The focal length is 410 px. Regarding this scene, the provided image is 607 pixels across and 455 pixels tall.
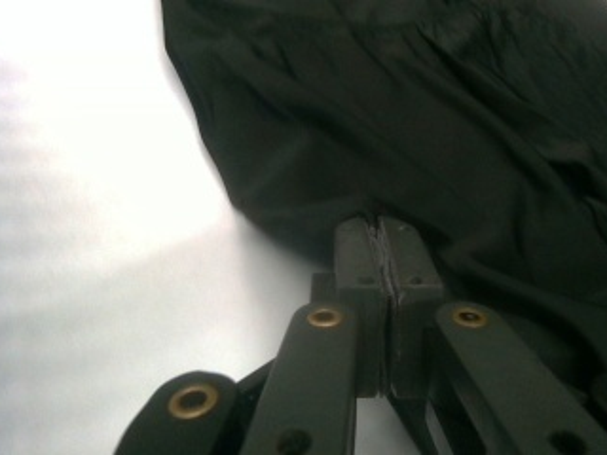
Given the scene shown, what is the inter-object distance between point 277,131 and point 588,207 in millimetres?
156

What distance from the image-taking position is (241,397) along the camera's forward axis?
6.2 centimetres

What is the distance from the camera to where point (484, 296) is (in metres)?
0.17

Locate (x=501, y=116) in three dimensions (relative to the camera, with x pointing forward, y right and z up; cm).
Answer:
(22.9, 11.4, 6.4)

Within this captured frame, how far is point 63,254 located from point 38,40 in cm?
12.2

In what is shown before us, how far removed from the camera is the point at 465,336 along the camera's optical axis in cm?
6.5

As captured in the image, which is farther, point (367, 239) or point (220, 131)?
point (220, 131)

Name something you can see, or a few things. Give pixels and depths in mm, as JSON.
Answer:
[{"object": "black trousers", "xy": [499, 143], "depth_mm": 212}]

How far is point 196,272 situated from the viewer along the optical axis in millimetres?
164

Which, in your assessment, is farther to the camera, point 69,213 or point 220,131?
point 220,131

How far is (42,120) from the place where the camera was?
18.8cm

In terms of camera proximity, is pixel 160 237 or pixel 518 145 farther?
pixel 518 145

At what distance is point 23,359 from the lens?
5.48 inches

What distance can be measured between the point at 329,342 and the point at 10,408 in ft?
0.40

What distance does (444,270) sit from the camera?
0.17m

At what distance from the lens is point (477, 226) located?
0.18 metres

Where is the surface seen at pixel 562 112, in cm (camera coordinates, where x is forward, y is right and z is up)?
(25.4, 16.8, 7.5)

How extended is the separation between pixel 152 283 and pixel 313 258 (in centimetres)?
6.3
